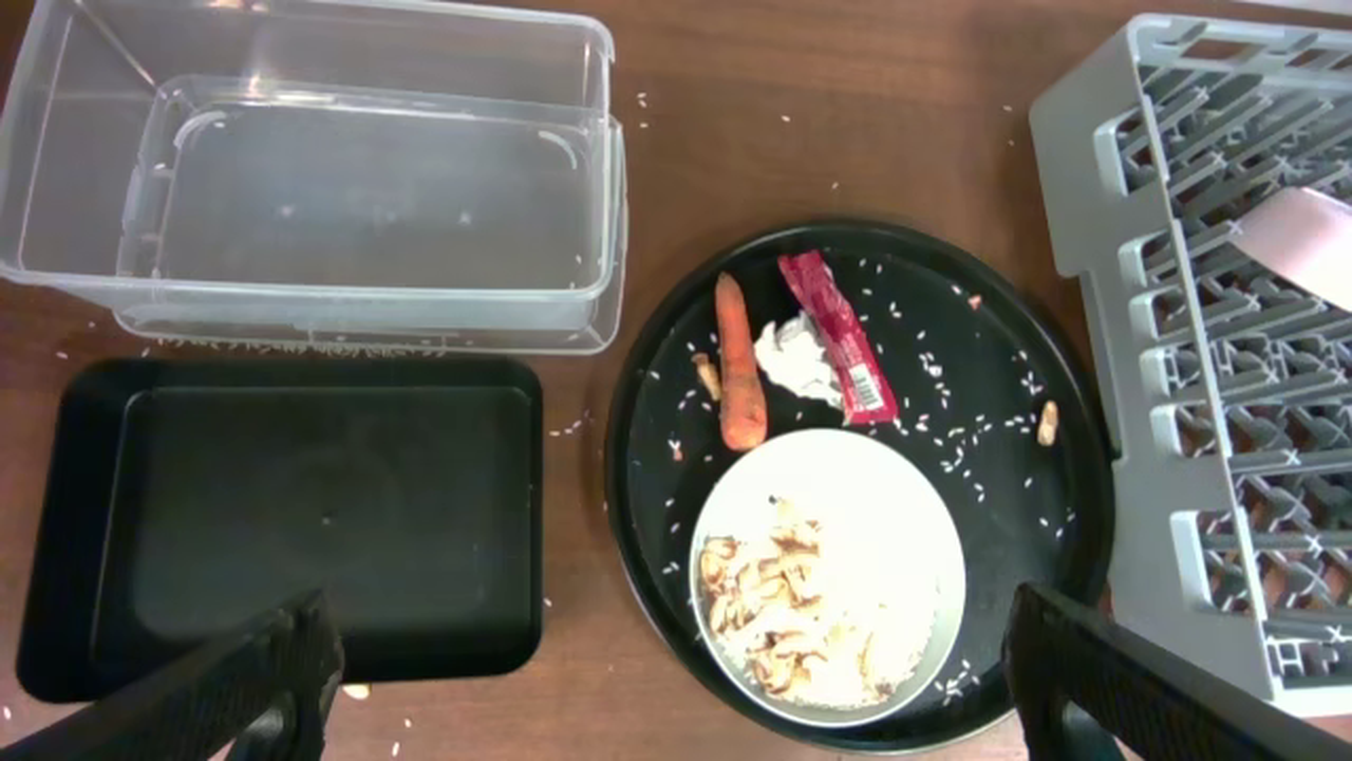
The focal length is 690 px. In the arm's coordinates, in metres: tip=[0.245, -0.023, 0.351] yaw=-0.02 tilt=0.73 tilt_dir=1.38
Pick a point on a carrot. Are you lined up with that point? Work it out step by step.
Carrot: pixel (744, 398)
Spot straight below the gripper: (591, 577)
Gap right in the picture ~ 0.096 m
Gap up in the picture ~ 0.115 m
Picture right, in the arm's axes = (cos(yaw), sin(yaw)) = (cos(-0.02), sin(-0.02)) = (1.000, -0.020)
Picture up, in the arm's axes = (-sin(yaw), cos(yaw)) = (0.020, 1.000)
Move = gap right * picture right + gap up * picture up = 0.096 * (1.000, -0.020) + 0.115 * (0.020, 1.000) = (0.098, 0.113) m
New position = tip + move = (0.245, -0.023) + (0.098, 0.113) = (0.343, 0.090) m
Length of the move = sqrt(0.098**2 + 0.113**2) = 0.150 m
Lined up (within 0.02 m)? 0.150 >= 0.02, so no
